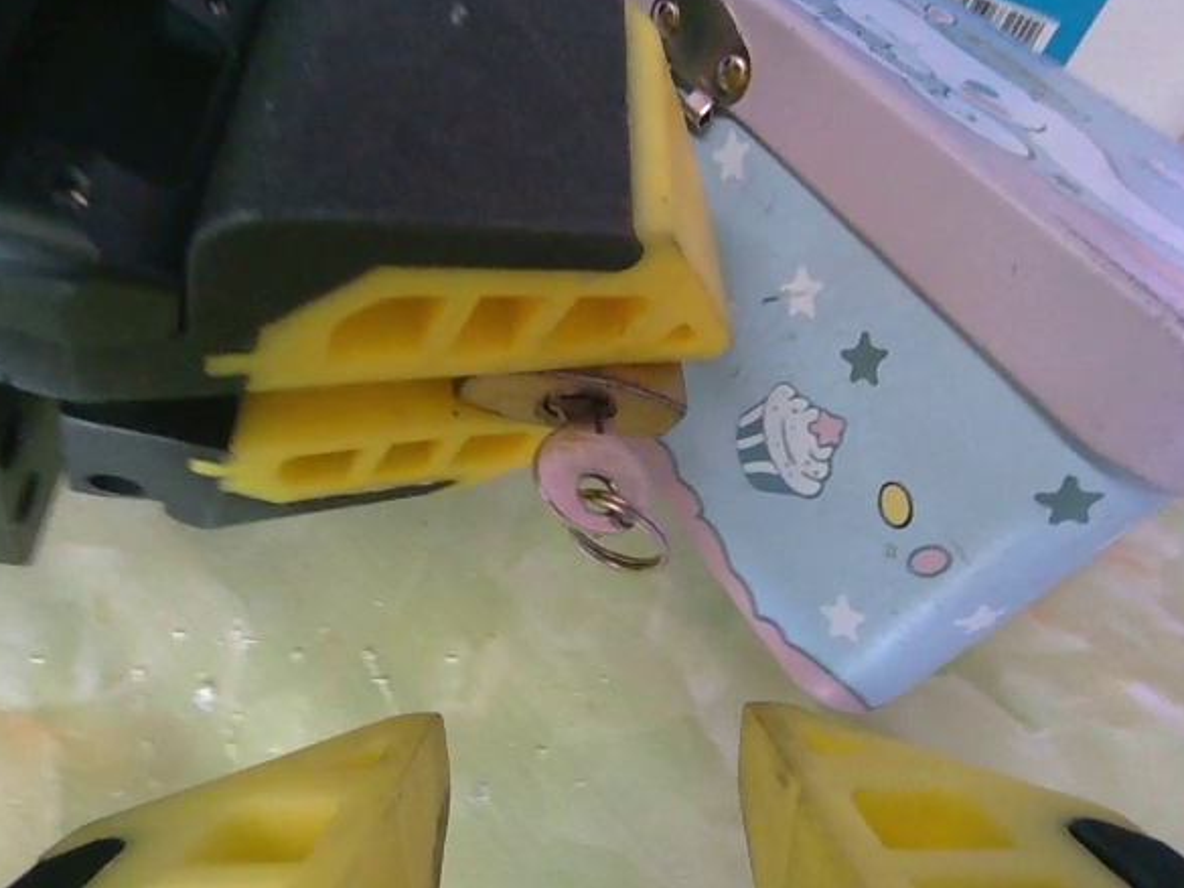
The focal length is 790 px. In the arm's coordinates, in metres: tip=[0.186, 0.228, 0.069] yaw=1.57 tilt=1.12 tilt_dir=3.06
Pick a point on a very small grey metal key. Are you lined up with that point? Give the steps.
Very small grey metal key: pixel (578, 467)
Where the gripper would land if lowered straight down: (546, 851)
Gap right in the image ≈ -0.003 m
Gap up in the image ≈ 0.031 m
Image right, in the arm's axes = (cos(yaw), sin(yaw)) = (cos(1.57), sin(1.57)) = (0.001, 1.000)
Image up, in the arm's axes = (-sin(yaw), cos(yaw)) = (-1.000, 0.001)
Move = gap right · image right + gap up · image up = -0.003 · (0.001, 1.000) + 0.031 · (-1.000, 0.001) = (-0.031, -0.003) m
New position = tip + move = (0.186, 0.228) + (-0.031, -0.003) = (0.155, 0.225) m
Length of the move = √((-0.031)² + (-0.003)²) = 0.031 m
Lined up (within 0.02 m)? 0.031 ≥ 0.02, so no
